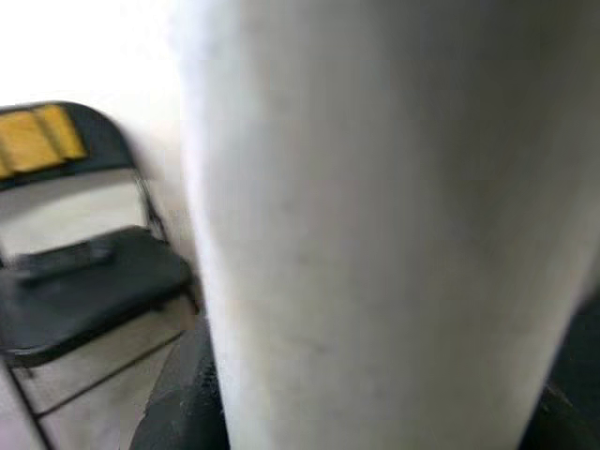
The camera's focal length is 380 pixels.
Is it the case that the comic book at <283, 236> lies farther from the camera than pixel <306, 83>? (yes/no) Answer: not in this picture
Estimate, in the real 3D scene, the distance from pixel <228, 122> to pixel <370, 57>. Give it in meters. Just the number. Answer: 0.039
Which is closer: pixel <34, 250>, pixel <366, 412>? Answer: pixel <366, 412>
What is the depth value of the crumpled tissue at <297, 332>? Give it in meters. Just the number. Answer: no crumpled tissue in view
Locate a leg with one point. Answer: <375, 235>
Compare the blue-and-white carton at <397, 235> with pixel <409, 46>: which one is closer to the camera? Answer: no blue-and-white carton in this image
